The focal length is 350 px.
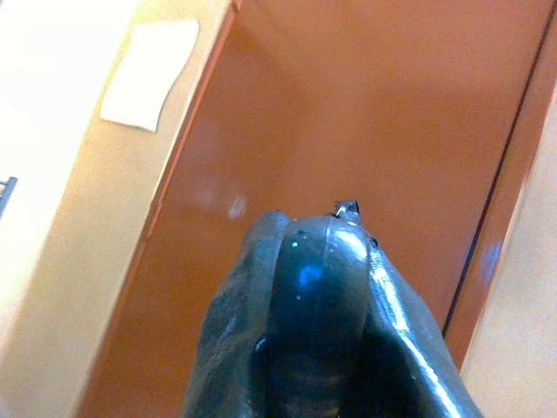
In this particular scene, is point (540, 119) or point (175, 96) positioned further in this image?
point (175, 96)

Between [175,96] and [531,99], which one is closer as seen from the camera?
[531,99]

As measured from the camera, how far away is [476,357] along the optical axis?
574 millimetres

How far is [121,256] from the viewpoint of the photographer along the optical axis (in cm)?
96.4

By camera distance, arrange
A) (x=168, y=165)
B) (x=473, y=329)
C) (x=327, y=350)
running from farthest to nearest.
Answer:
(x=168, y=165) → (x=473, y=329) → (x=327, y=350)

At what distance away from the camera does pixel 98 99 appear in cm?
114.3

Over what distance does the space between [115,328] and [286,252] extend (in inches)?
40.82

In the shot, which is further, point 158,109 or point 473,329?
point 158,109

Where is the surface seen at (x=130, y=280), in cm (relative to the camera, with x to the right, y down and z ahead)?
(-40.1, 20.6, 94.7)

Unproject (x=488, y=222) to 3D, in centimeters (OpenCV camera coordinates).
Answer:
(36.0, 3.2, 60.6)

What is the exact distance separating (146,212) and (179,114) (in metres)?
0.281

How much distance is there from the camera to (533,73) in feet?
2.100

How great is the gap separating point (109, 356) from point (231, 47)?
0.893 metres

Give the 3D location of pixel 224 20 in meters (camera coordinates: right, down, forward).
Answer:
(-0.152, -0.505, 0.971)

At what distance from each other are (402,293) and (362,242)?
1.3 centimetres

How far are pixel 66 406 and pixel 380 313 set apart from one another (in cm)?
119.9

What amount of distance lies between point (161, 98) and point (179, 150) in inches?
7.25

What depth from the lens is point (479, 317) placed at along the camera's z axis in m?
0.583

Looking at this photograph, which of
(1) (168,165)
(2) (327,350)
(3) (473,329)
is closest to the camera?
(2) (327,350)

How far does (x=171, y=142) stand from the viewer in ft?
3.164

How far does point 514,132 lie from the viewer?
0.626 m

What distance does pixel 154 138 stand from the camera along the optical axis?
994 millimetres

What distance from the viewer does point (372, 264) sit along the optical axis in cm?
6.6
